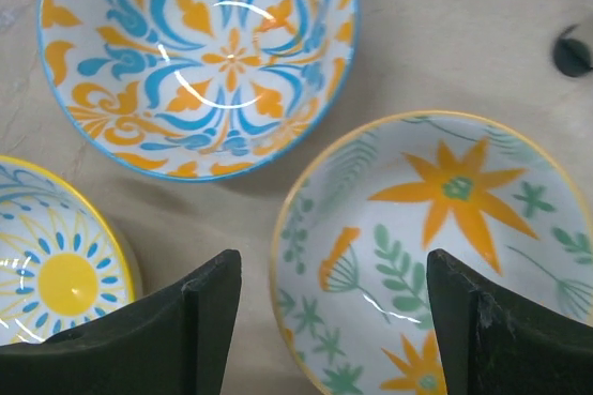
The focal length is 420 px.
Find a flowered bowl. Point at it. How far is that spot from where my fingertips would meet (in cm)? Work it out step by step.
Where the fingertips would meet: pixel (333, 259), depth ~ 15.0 cm
Flowered bowl: pixel (416, 182), depth ~ 18.9 cm
Forward = object depth - fingertip depth = 18.9 - 15.0 = 3.9 cm
Right of the fingertips ~ 3.7 cm
Down from the fingertips ~ -3.0 cm
Total distance = sqrt(forward**2 + right**2 + down**2) = sqrt(3.9**2 + 3.7**2 + (-3.0)**2) = 6.2 cm
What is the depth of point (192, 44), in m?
0.198
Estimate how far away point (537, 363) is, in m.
0.068
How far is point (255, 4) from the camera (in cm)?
19.4
